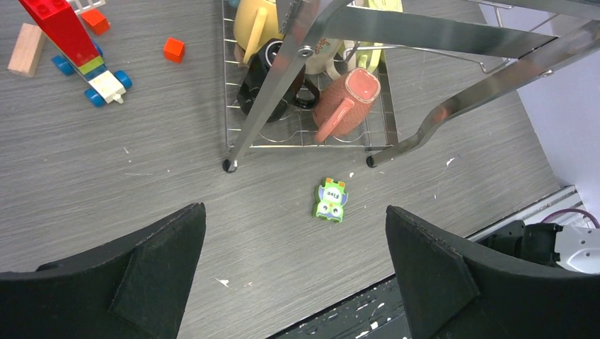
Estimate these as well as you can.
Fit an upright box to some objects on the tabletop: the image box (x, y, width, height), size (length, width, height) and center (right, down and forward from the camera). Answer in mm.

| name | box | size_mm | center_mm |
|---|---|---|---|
| orange cube | [163, 37, 22, 27] | [29, 27, 27] | [-203, -191, 496] |

